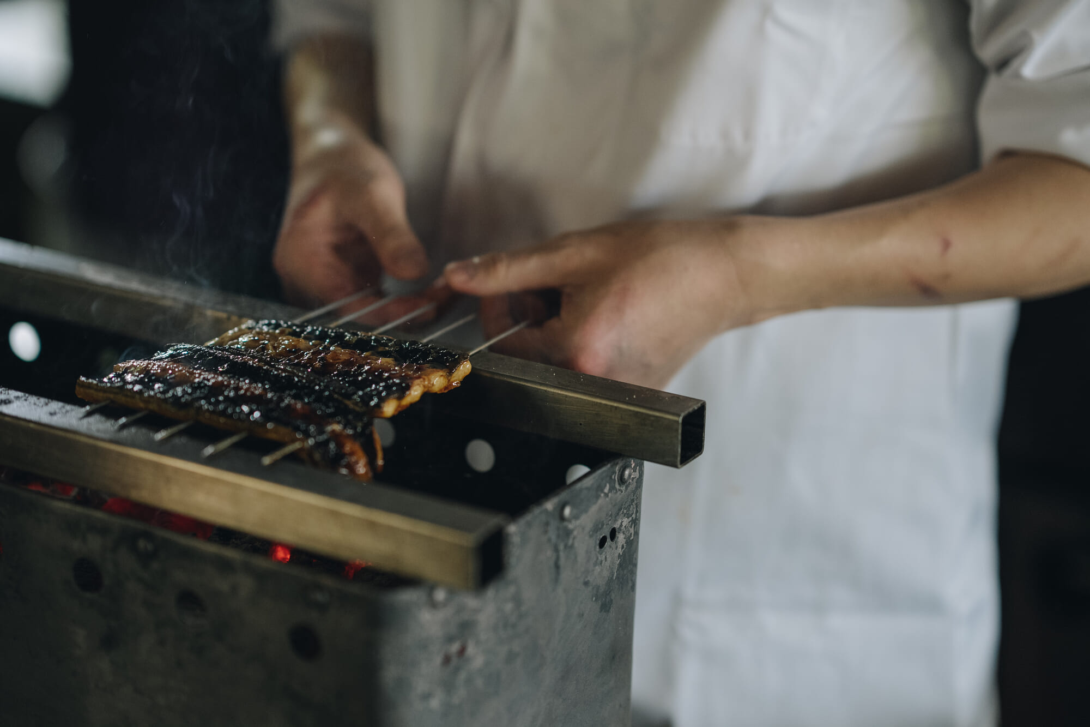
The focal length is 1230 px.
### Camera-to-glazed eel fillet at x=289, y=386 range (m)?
~0.723 meters

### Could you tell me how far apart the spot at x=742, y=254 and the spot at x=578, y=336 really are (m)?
~0.135 meters

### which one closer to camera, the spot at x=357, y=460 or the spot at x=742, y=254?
the spot at x=357, y=460

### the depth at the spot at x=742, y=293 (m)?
~0.860 meters

